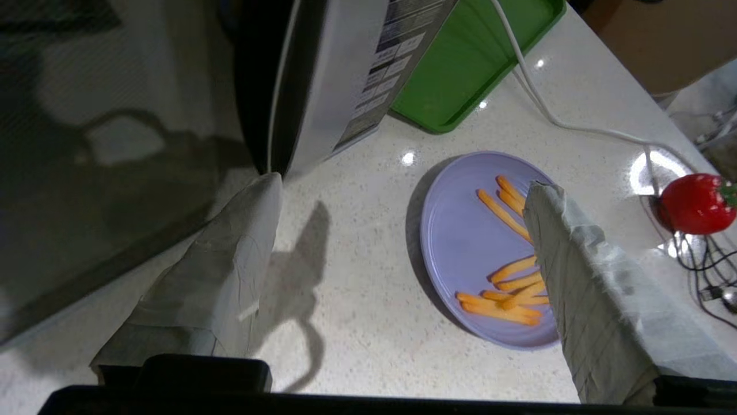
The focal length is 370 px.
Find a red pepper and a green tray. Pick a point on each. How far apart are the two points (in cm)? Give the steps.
Red pepper: at (694, 203), depth: about 42.6 cm
Green tray: at (460, 74), depth: about 43.3 cm
Difference across the image: about 31.0 cm
Depth difference = 43.3 - 42.6 = 0.7 cm
Distance = sqrt(difference across the image^2 + depth difference^2) = sqrt(31.0^2 + 0.7^2) = 31.0 cm
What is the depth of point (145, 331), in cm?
7.1
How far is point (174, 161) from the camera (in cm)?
18.0
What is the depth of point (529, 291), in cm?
35.8
